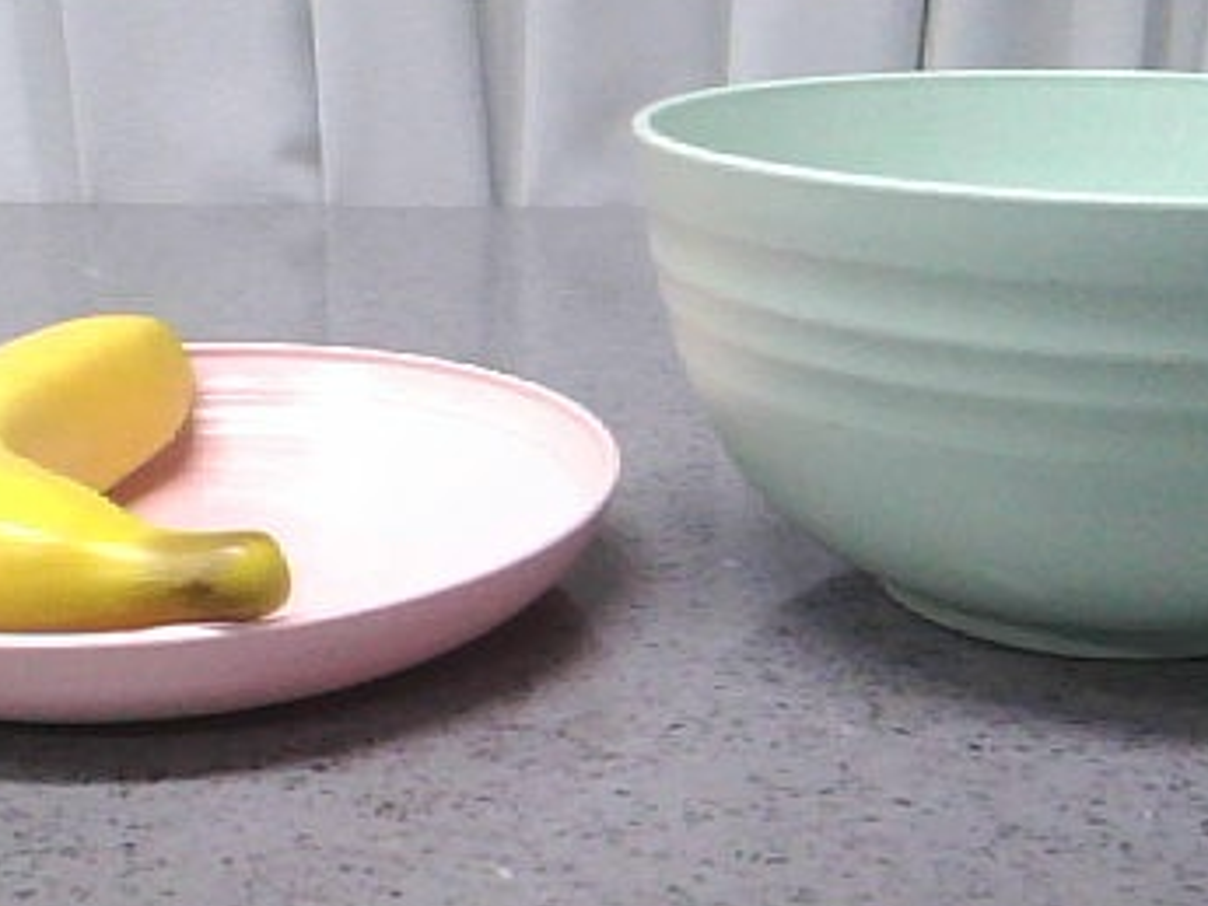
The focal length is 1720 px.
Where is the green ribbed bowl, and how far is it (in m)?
(1066, 365), 0.270 m
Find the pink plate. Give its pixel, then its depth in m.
(418, 491), 0.429 m
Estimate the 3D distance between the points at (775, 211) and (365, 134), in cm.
57.6
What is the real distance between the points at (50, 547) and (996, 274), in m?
0.156
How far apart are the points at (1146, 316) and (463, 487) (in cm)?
19.7
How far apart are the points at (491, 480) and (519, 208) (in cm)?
46.5
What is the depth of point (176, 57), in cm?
81.0
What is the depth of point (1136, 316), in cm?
26.3
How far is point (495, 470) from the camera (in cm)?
42.3
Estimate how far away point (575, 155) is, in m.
0.829
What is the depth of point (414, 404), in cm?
44.6
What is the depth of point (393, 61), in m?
0.805
